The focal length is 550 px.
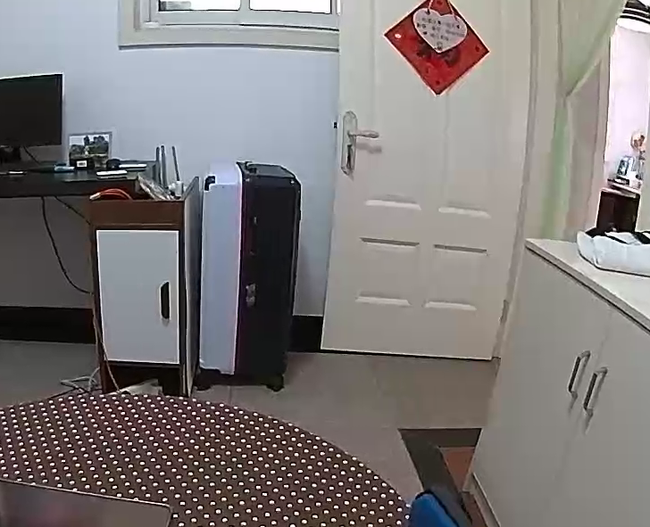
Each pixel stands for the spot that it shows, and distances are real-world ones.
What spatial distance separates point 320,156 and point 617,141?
4317 millimetres

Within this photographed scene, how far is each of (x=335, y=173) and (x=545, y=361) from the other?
4.366ft

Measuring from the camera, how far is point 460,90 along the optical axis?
7.176 feet

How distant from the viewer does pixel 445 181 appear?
2284 mm

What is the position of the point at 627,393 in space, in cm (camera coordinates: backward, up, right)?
(-91.3, -21.5, 58.8)

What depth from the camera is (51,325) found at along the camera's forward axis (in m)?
2.280

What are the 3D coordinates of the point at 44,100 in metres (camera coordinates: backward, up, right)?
(-1.959, 0.700, -1.088)

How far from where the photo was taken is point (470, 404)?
2.115 meters

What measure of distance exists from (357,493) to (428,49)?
2.016 m

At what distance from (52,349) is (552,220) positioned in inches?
91.30

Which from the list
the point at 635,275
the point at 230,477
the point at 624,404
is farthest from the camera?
the point at 635,275

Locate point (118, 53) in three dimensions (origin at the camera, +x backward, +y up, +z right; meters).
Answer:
(-2.050, 0.892, -0.797)

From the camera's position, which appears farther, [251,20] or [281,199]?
[251,20]

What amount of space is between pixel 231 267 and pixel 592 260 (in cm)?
117.8

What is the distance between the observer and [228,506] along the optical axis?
442 mm

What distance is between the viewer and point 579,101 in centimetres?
229.4

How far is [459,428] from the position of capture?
193.9 centimetres

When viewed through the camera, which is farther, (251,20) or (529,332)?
(251,20)

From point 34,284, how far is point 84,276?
0.833ft

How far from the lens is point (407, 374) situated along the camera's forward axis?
232.8 centimetres

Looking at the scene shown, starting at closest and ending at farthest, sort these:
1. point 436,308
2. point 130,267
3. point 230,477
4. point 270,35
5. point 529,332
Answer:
point 230,477 → point 529,332 → point 130,267 → point 270,35 → point 436,308

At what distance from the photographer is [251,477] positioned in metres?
0.486

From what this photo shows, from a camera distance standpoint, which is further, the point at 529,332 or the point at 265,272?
the point at 265,272
